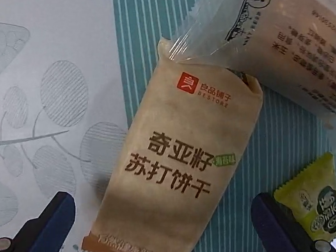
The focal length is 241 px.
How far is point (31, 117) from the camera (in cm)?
12.6
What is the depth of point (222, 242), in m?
0.143
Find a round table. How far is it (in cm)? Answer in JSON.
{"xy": [5, 60], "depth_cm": 12.0}
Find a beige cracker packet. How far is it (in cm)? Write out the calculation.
Location: (177, 162)
Opposite edges: (122, 144), (227, 185)
Size in pixels = √((227 - 122)² + (185 - 144)²) = 113 px
Physical size ≈ 5.9 cm
Distance = focal length × physical size / size in pixels = 241 × 5.9 / 113 = 12.6 cm
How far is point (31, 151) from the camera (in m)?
0.128
